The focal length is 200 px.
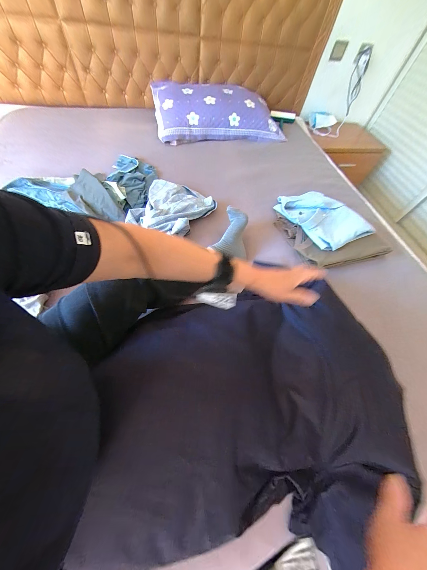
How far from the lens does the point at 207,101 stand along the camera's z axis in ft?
3.646

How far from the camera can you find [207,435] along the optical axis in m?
0.374

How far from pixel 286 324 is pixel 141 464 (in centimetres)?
40.9

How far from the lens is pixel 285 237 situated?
0.808m

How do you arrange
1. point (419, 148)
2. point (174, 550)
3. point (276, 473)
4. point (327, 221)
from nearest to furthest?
point (174, 550)
point (276, 473)
point (327, 221)
point (419, 148)

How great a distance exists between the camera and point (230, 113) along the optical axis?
114.7cm

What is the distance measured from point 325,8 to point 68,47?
1.476 metres

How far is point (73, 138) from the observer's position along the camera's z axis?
1.107 metres

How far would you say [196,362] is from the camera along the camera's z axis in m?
0.465

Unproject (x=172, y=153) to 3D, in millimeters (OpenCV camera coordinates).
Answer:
(-240, -762, 1150)

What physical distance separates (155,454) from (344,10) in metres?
2.141

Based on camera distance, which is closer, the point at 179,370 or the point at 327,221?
the point at 179,370

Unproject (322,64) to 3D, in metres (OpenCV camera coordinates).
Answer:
(0.686, -1.385, 1.244)

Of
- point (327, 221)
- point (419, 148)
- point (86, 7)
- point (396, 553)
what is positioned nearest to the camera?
point (396, 553)

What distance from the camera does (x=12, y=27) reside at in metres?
0.918

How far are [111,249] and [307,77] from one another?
1.857m

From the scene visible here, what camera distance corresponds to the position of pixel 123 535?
0.301 m

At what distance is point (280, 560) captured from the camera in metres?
0.200

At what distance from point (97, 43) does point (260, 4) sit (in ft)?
2.631

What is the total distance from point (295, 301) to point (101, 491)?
449 mm

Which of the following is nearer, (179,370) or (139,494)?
(139,494)

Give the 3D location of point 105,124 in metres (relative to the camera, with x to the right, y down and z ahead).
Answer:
(-0.635, -0.942, 1.164)

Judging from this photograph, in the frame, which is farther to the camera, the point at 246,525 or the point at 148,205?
the point at 148,205
